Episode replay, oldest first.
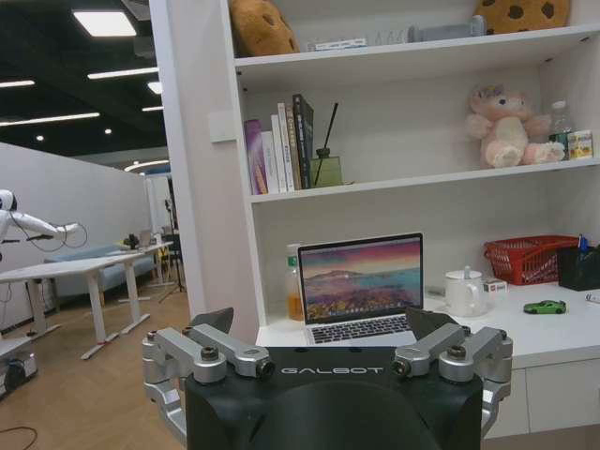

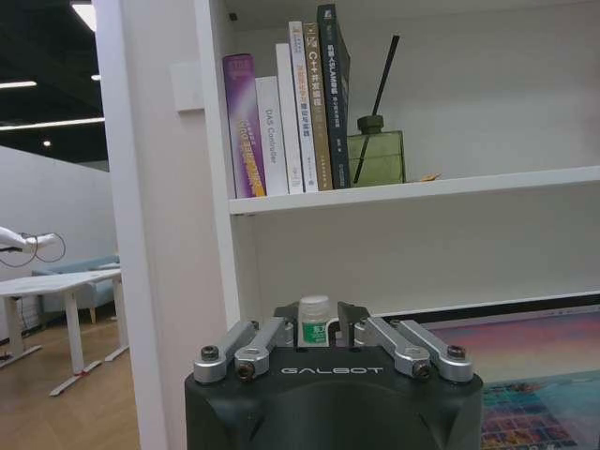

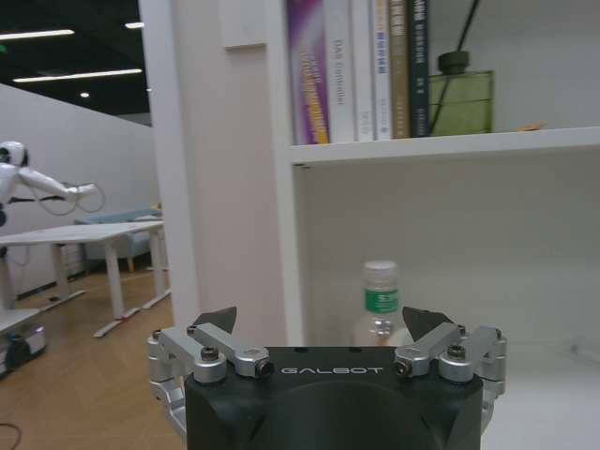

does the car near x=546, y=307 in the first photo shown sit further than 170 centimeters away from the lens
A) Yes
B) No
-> B) No
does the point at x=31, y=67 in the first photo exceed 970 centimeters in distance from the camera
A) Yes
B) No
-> B) No
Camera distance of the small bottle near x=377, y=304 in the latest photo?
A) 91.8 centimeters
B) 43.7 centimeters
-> B) 43.7 centimeters
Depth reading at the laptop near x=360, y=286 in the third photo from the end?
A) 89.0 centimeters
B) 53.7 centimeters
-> A) 89.0 centimeters
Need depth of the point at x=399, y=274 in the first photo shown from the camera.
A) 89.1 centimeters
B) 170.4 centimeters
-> A) 89.1 centimeters
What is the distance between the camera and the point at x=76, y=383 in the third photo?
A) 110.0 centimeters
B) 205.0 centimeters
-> B) 205.0 centimeters
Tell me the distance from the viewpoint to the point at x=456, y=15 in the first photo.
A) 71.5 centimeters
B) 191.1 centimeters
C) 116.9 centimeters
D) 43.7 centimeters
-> C) 116.9 centimeters
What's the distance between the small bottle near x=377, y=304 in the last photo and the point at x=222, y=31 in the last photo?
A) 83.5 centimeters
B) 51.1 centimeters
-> B) 51.1 centimeters
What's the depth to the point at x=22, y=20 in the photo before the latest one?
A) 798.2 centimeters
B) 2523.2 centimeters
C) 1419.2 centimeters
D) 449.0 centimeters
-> D) 449.0 centimeters
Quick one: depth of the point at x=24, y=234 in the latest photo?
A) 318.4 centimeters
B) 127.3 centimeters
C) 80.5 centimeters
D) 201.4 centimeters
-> A) 318.4 centimeters
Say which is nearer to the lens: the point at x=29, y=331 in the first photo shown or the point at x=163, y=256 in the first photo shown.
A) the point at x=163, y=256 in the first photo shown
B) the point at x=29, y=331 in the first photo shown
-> B) the point at x=29, y=331 in the first photo shown
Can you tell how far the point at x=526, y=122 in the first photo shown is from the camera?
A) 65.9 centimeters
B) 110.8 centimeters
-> B) 110.8 centimeters
